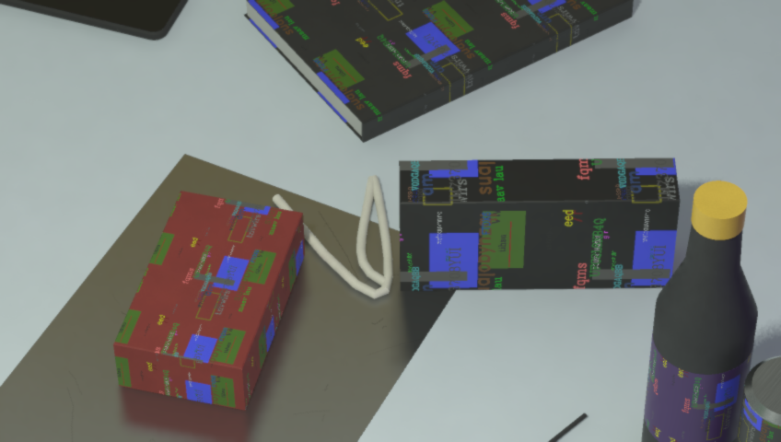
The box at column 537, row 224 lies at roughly 5 ft from the camera.
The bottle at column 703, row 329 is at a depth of 5 ft.
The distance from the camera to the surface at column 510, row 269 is 5 ft.
